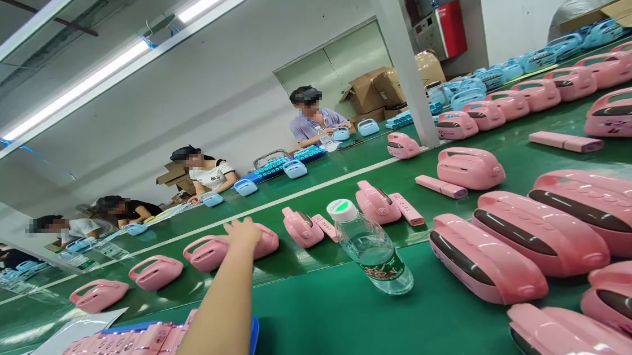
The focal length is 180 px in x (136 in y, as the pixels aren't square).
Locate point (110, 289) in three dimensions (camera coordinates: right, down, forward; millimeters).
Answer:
(-692, 502, 532)

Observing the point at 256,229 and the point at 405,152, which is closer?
the point at 256,229

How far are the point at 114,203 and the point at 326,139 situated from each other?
239.0 cm

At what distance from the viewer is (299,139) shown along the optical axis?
1.456 meters

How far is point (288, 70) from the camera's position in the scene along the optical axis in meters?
2.604

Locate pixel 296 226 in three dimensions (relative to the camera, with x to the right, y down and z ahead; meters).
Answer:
(-0.047, 0.150, 0.408)

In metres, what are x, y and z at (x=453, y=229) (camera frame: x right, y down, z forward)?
(0.174, 0.088, 0.249)

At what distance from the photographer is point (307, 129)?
4.717 feet

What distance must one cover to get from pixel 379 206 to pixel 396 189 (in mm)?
187

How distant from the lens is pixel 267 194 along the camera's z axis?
1065mm

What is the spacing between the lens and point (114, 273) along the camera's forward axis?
0.936 metres

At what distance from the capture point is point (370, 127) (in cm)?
114.5

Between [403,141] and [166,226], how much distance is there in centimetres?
220.2

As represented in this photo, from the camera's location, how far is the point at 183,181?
341.5 centimetres

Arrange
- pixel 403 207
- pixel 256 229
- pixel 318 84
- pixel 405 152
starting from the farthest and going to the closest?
pixel 318 84 → pixel 405 152 → pixel 403 207 → pixel 256 229

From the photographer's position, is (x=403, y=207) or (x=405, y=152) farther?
(x=405, y=152)

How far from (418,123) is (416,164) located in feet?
0.620

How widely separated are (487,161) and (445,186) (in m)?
0.102

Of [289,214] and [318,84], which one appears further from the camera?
[318,84]

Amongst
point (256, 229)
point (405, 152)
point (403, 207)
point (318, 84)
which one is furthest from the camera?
point (318, 84)

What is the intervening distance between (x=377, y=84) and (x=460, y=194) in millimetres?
2713

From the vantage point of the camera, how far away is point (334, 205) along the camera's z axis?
0.217 metres

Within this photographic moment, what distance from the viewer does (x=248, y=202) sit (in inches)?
43.05
